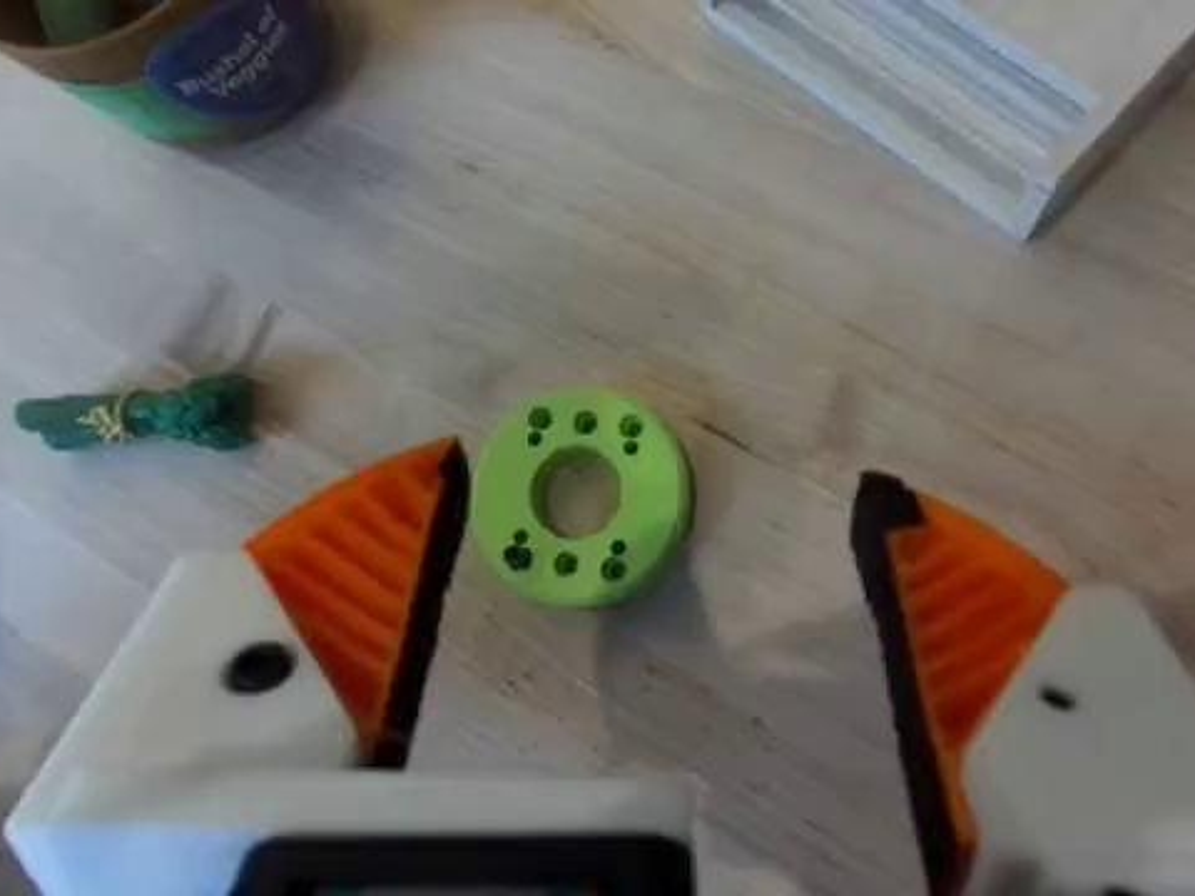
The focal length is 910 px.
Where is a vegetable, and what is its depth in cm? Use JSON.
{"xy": [148, 414], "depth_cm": 39.9}
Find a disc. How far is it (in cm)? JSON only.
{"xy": [578, 499], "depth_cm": 37.9}
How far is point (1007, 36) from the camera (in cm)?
34.3
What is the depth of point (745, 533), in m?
0.369
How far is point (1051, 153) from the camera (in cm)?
33.2
